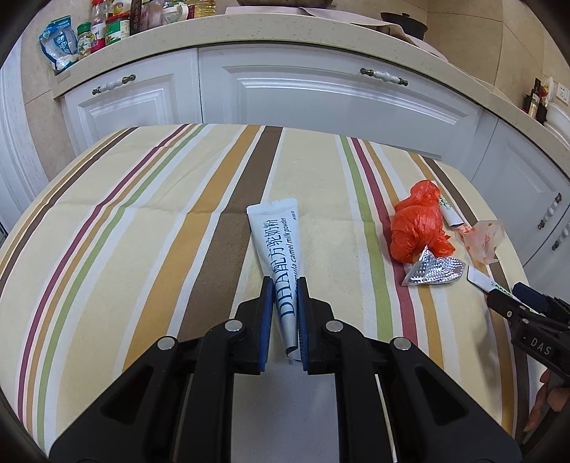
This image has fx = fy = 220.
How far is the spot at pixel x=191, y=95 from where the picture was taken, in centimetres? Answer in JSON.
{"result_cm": 36.9}
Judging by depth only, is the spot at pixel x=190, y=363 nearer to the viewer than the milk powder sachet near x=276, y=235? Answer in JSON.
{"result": true}
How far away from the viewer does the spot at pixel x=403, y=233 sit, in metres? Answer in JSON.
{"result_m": 0.146}
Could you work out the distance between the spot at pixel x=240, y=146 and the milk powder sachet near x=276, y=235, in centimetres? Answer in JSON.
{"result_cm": 18.9}
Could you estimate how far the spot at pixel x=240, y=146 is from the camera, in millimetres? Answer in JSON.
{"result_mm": 287}
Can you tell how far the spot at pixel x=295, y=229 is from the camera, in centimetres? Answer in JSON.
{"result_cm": 15.7}
